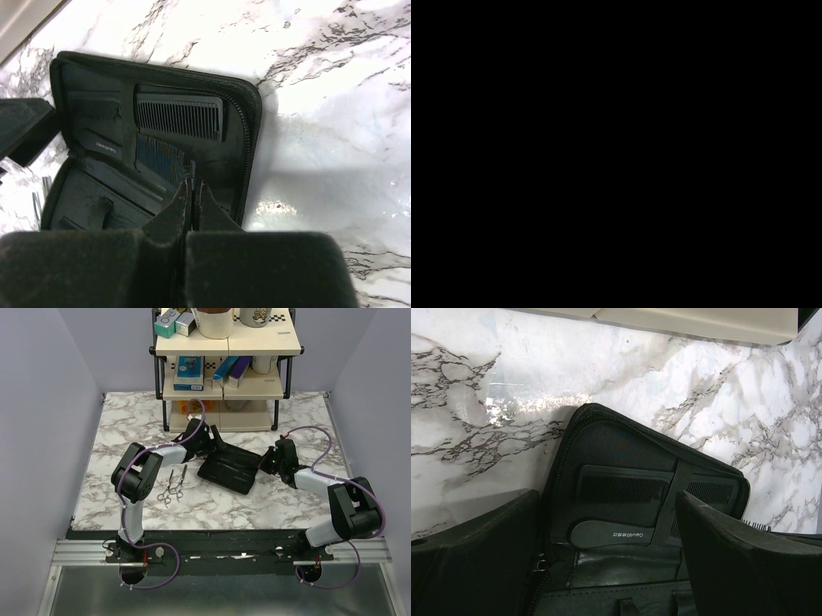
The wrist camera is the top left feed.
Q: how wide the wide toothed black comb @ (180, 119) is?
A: 0.027 m
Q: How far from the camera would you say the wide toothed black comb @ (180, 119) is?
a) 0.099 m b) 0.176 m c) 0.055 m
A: b) 0.176 m
